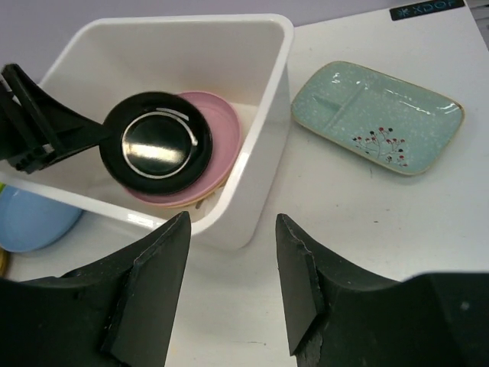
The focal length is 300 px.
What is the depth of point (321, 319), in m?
0.066
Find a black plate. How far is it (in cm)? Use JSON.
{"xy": [157, 144], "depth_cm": 40.8}
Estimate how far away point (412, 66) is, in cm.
45.8
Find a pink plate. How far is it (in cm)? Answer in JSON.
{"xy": [222, 126], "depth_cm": 44.1}
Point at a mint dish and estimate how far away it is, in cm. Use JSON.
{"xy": [378, 115], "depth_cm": 42.8}
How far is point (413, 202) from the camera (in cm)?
37.1
